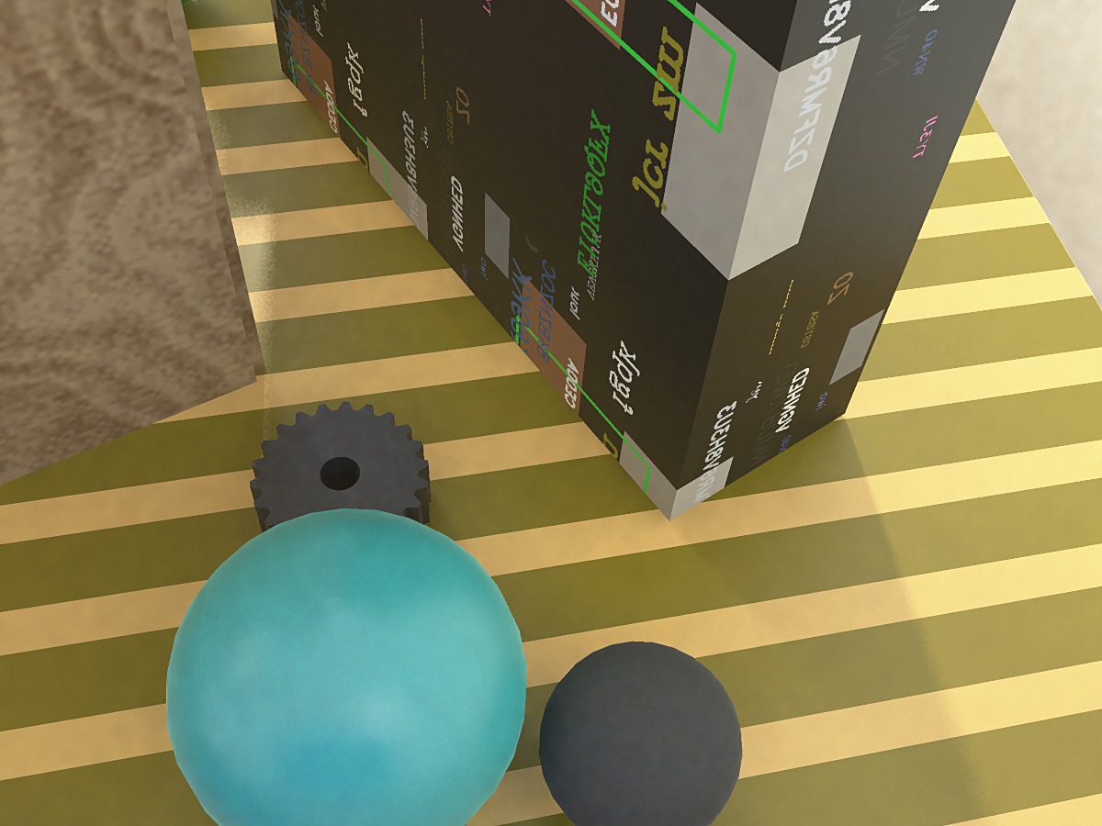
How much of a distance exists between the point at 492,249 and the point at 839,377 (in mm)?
91

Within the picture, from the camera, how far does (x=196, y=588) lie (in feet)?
0.925

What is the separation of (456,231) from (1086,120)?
0.504 metres

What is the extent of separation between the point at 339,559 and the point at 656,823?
0.076 meters

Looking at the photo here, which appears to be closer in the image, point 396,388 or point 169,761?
point 169,761

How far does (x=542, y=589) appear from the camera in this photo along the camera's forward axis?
28.6 centimetres

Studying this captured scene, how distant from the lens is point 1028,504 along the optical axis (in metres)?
0.306

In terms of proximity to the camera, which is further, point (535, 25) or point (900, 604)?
point (900, 604)

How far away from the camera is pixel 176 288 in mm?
278

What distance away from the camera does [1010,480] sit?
310 millimetres

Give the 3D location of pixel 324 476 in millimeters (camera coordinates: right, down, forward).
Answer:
(-52, 15, 288)

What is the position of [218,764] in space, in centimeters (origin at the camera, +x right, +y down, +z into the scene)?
(-5.6, 5.9, 20.8)

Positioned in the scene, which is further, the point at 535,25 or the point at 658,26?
the point at 535,25

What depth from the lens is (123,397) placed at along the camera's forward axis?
0.968ft

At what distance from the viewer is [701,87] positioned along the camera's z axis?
207mm

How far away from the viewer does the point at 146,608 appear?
27.9 cm

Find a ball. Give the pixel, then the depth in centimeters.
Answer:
(346,678), 20.3 centimeters

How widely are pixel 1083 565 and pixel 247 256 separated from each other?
0.749 feet
